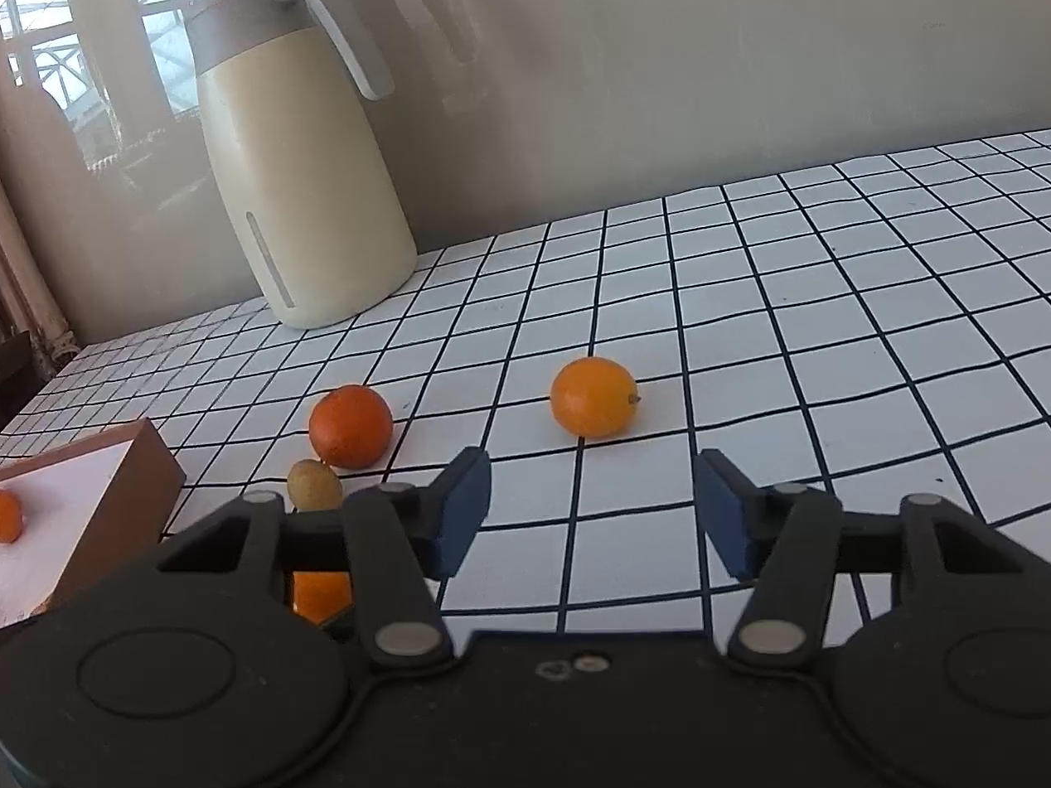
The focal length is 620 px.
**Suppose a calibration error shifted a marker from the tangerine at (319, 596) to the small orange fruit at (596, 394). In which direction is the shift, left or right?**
right

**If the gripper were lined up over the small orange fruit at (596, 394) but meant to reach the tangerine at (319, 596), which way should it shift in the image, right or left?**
left

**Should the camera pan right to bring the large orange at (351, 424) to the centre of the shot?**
no

